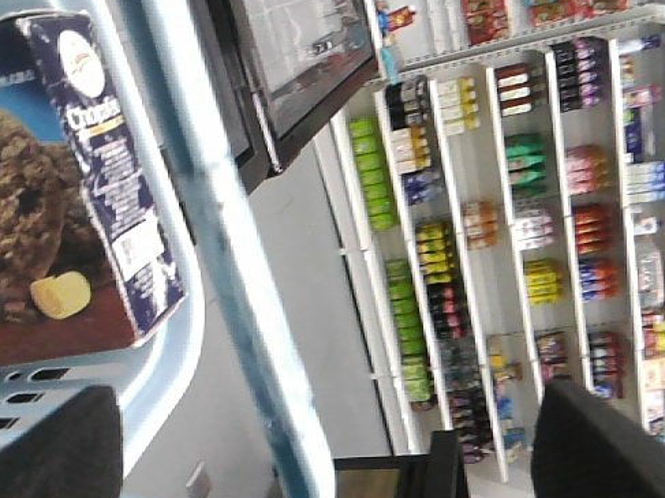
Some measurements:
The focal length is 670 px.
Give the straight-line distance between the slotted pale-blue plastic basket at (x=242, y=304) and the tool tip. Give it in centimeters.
3.8
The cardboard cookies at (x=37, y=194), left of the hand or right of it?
left
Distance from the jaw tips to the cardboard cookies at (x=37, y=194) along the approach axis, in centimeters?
13.4
